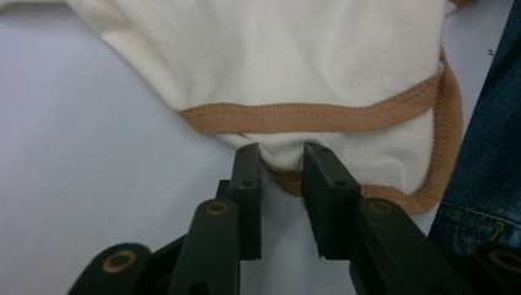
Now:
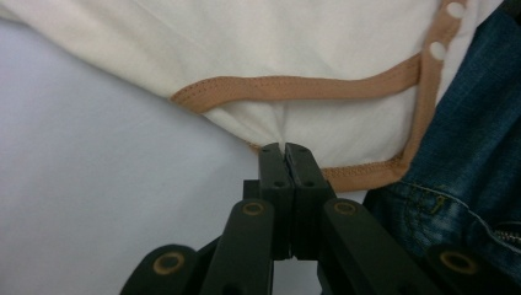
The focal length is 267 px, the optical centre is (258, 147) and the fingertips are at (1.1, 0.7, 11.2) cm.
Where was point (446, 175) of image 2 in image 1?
[503, 198]
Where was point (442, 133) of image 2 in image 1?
[492, 150]
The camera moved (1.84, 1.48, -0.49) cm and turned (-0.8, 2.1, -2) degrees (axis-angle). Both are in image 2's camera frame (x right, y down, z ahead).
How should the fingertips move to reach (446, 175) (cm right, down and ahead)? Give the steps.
In image 1: (503, 198)
Lens distortion: small
With the camera's turn undone = (503, 198) rotated by (0.8, -2.1, 2) degrees = (483, 201)
Disparity in x = 483 - 446 = 37 px
Pixels from centre = 483 - 258 = 225 px
Depth = (focal length * move right - pixels from centre * move ahead) / disparity = (267 * 1.84 - 225 * (-0.49)) / 37 = (491.28 - (-110.25)) / 37 = 601.53 / 37 = 16.3 cm
Right of the camera = (x - centre x) * depth / focal length = (446 - 258) * 16.3 / 267 = 11.5 cm
Down from the camera = (y - centre y) * depth / focal length = (175 - 147) * 16.3 / 267 = 1.7 cm
From the fingertips = (right, down, depth) - fingertips = (11.5, 1.7, 16.3) - (1.1, 0.7, 11.2) = (10.4, 1.0, 5.1) cm
Between the fingers? no
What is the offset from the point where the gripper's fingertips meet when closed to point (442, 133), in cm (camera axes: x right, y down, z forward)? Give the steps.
In image 1: (492, 150)
Lens distortion: small
With the camera's turn undone = (492, 150) rotated by (0.8, -2.1, 2) degrees = (475, 154)
Disparity in x = 475 - 442 = 33 px
Pixels from centre = 475 - 258 = 217 px
Depth = (focal length * move right - pixels from centre * move ahead) / disparity = (267 * 1.84 - 217 * (-0.49)) / 33 = (491.28 - (-106.33)) / 33 = 597.61 / 33 = 18.1 cm
Right of the camera = (x - centre x) * depth / focal length = (442 - 258) * 18.1 / 267 = 12.5 cm
Down from the camera = (y - centre y) * depth / focal length = (133 - 147) * 18.1 / 267 = -0.9 cm
From the fingertips = (right, down, depth) - fingertips = (12.5, -0.9, 18.1) - (1.1, 0.7, 11.2) = (11.4, -1.6, 6.9) cm
Between the fingers? no
